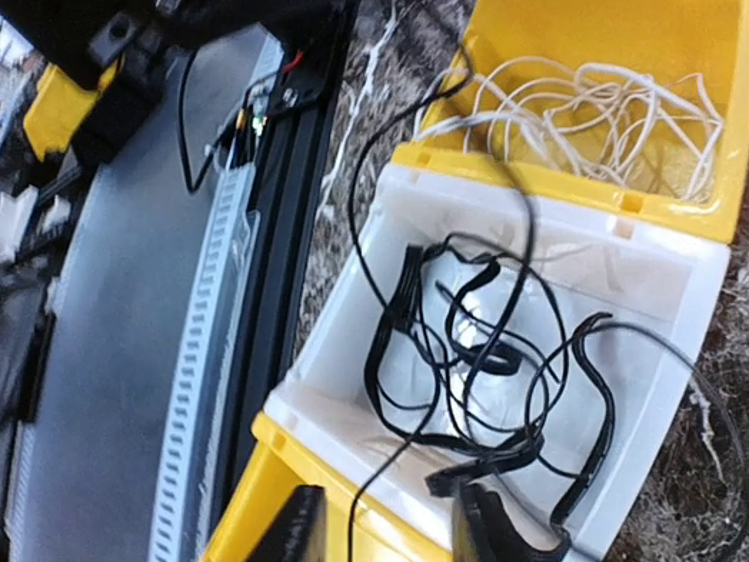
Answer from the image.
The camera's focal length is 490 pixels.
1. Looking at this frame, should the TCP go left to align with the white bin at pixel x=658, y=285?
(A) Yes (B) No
B
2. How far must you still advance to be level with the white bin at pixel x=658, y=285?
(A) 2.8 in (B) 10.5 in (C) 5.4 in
A
